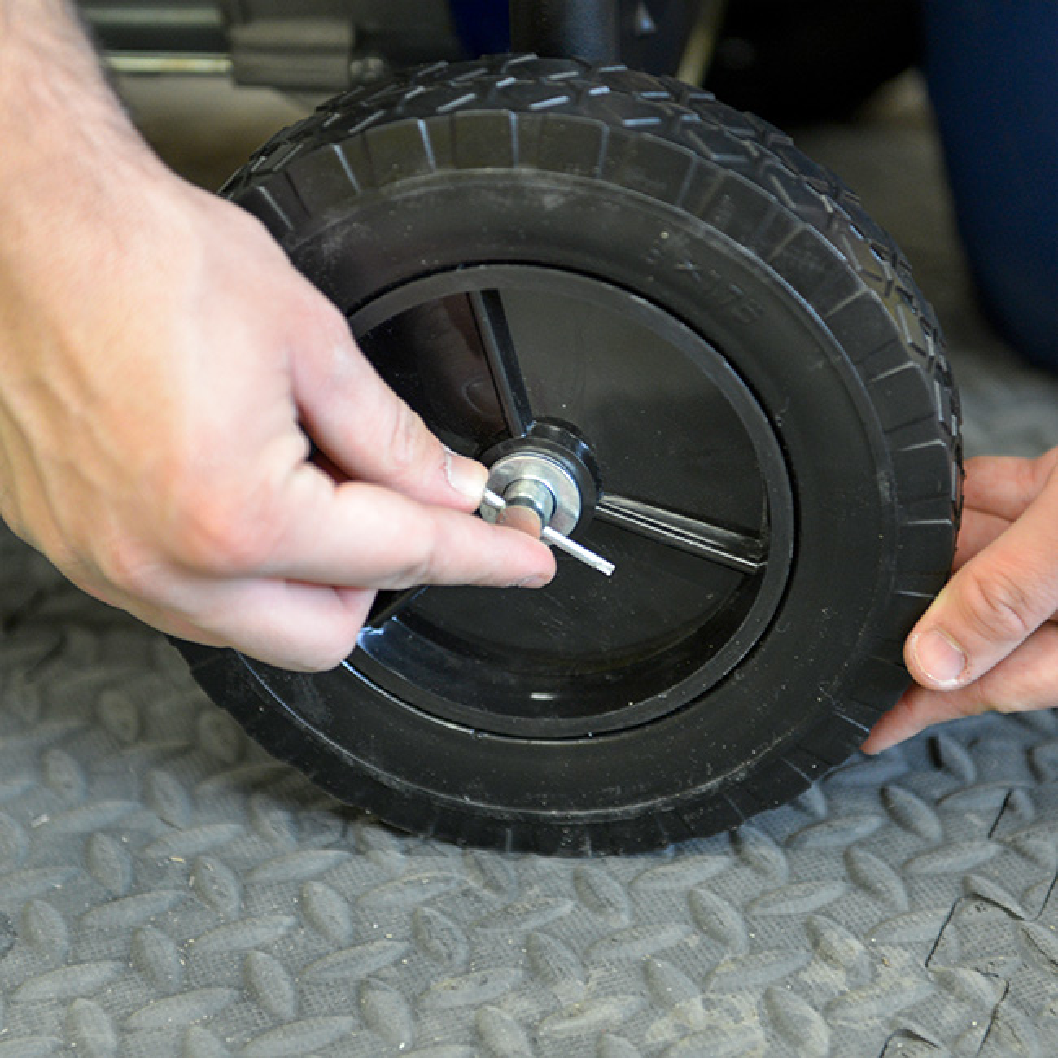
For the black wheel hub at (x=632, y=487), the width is 12.0cm.
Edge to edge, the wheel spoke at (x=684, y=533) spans 0.9cm.
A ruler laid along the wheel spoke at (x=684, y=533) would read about 4.5cm.
